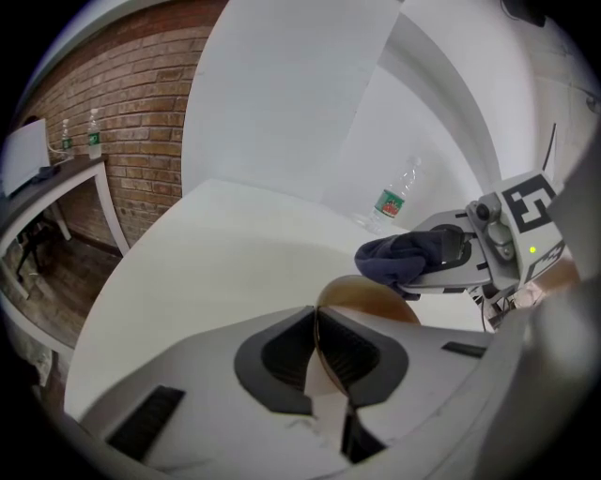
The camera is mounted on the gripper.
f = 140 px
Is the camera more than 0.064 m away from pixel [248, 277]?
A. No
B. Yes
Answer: B
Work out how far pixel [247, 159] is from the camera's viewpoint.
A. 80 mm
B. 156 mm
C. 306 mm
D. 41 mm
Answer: C
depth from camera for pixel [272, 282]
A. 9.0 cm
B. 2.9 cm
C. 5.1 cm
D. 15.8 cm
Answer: D
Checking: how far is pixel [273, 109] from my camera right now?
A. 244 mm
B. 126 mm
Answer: A
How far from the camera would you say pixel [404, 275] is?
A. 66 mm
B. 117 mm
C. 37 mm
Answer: B
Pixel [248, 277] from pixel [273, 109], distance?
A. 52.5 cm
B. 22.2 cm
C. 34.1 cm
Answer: C
